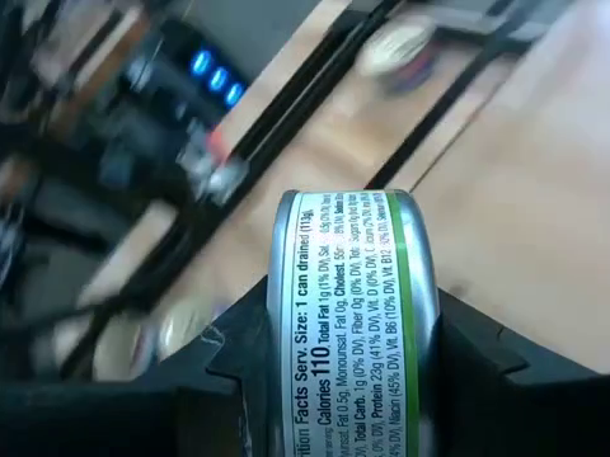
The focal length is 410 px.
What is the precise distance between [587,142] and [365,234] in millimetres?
187

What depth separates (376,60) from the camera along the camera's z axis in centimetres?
50.7

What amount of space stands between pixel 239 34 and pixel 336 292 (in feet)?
10.253

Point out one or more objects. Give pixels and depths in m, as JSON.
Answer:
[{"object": "labelled side wall", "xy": [332, 274], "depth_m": 0.086}, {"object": "green-banded label", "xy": [338, 316], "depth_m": 0.081}]

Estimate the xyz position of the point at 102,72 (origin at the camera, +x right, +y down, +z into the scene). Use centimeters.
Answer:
(-65.9, -50.7, 134.6)

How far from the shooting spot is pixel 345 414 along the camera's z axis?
0.251ft

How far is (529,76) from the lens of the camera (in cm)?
25.1

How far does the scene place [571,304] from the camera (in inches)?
7.31

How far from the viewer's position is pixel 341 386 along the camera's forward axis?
3.03 inches

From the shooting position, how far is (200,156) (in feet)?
1.954

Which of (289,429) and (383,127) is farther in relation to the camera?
(383,127)

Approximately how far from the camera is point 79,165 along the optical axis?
1.505 ft

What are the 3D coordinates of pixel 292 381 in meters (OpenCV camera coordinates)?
(-0.002, 0.029, 0.078)

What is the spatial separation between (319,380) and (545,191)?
19.2 cm

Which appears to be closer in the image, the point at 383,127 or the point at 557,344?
the point at 557,344

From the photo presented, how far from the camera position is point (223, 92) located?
2177 millimetres

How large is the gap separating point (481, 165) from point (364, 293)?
0.632 ft
